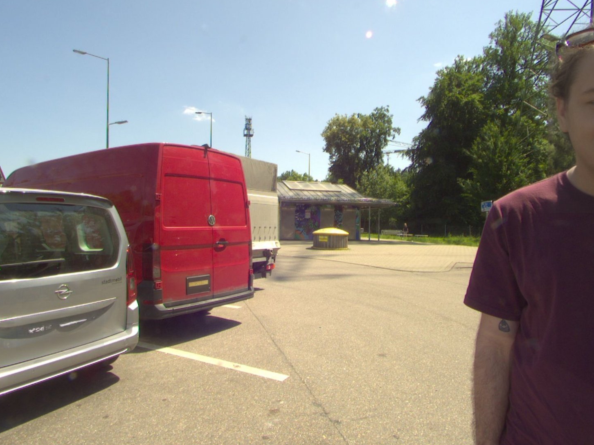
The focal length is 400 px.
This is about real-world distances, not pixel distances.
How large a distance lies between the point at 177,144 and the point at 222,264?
168 centimetres

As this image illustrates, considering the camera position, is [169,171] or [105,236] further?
[169,171]

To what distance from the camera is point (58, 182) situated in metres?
6.13

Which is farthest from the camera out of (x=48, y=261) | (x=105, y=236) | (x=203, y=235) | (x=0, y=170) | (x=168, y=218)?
(x=0, y=170)

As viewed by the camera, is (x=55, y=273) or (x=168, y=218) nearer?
(x=55, y=273)

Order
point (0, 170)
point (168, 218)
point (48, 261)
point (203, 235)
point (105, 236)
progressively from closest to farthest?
point (48, 261) < point (105, 236) < point (168, 218) < point (203, 235) < point (0, 170)

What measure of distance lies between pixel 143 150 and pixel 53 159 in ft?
7.93

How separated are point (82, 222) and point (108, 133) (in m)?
26.2

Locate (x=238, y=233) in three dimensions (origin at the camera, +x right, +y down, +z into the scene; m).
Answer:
(-0.88, 0.16, 5.96)

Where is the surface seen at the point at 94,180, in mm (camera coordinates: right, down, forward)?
(-2889, -581, 5583)

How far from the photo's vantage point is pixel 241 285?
5984mm

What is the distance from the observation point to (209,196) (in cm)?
549

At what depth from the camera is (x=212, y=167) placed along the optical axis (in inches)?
219

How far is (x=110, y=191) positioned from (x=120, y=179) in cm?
25

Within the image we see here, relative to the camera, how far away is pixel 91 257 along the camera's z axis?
3524 millimetres

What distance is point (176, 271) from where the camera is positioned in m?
4.98

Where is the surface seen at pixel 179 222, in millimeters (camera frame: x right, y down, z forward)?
(-1500, -7, 5052)

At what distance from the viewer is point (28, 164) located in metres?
6.68

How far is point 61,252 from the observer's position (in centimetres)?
340

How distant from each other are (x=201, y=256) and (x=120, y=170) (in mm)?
1529

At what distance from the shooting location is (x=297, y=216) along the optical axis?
29462 mm

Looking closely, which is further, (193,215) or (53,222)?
(193,215)

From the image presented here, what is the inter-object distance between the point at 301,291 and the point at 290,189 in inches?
851
